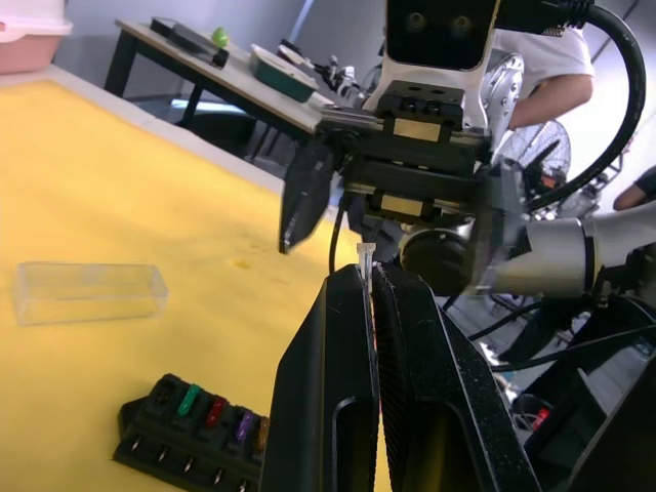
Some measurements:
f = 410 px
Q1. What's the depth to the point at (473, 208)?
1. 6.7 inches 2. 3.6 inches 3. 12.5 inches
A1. 1

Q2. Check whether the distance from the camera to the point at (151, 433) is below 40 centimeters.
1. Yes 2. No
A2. 1

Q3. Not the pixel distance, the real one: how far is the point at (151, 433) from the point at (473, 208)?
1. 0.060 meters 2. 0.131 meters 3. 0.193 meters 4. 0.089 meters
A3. 3

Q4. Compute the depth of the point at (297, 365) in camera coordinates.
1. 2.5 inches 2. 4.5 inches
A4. 1

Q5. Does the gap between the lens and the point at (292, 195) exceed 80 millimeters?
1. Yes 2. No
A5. 1

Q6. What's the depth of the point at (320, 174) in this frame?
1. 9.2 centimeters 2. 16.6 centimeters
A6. 2

